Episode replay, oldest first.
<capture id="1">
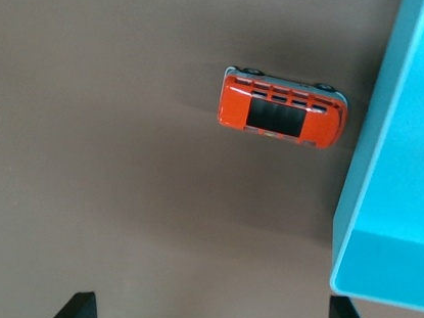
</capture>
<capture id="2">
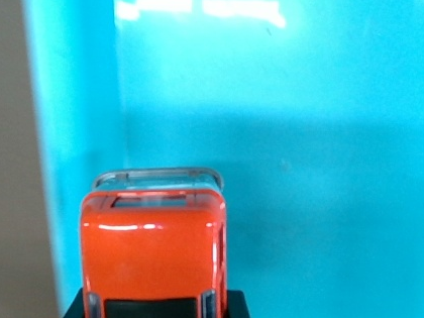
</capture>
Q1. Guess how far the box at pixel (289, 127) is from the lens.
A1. 26.2 cm

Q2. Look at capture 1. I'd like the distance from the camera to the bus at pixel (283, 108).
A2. 33.9 cm

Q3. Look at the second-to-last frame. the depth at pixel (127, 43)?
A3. 40.3 cm

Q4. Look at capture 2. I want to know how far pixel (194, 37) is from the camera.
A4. 25.1 cm

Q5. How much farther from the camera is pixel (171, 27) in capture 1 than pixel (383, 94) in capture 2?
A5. 13.2 cm

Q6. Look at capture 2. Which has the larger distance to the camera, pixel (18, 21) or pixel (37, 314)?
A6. pixel (37, 314)

